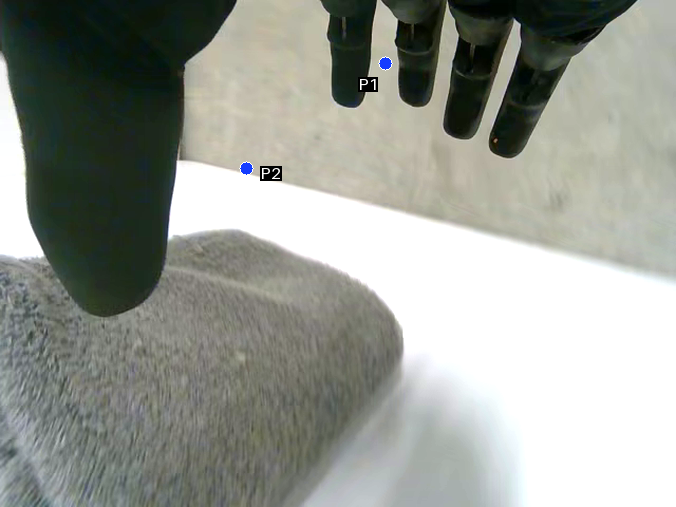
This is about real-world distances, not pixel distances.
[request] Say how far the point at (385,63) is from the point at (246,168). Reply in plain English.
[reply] That's roughly 360 mm.
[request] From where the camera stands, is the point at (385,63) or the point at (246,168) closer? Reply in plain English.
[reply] I'd say the point at (385,63).
